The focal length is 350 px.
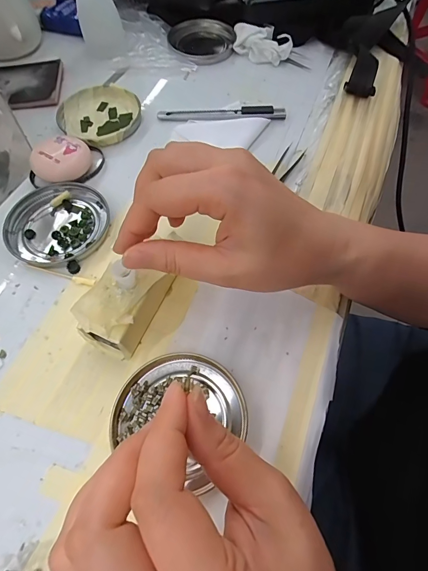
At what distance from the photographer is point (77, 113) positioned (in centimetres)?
35.4

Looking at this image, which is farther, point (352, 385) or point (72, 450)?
point (352, 385)

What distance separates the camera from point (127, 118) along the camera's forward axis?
0.349 metres

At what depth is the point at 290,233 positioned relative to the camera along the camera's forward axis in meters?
0.180

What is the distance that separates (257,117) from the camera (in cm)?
33.7

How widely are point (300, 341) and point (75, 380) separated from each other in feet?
0.498

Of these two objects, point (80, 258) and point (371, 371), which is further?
point (371, 371)

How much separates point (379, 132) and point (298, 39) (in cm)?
17.1

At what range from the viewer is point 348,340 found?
0.405m

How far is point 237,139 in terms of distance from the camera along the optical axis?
0.333 meters

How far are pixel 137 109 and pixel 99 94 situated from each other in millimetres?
49

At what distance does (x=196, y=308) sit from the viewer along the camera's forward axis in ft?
0.835

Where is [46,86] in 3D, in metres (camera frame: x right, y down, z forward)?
(-0.172, -0.206, 0.366)

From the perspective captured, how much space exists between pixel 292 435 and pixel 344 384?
0.189 m

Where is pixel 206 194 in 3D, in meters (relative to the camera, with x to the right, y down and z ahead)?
(-0.003, -0.044, 0.170)

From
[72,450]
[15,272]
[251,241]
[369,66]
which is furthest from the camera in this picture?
[369,66]

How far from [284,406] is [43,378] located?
0.158m

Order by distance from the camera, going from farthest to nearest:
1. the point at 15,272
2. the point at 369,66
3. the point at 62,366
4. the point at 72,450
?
the point at 369,66 > the point at 15,272 > the point at 62,366 > the point at 72,450

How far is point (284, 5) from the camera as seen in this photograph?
375 mm

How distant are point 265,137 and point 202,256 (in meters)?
0.199

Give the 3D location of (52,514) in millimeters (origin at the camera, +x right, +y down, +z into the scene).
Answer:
(-89, 126, 206)

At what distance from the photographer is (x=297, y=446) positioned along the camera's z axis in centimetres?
21.3

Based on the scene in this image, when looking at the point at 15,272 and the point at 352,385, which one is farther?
the point at 352,385
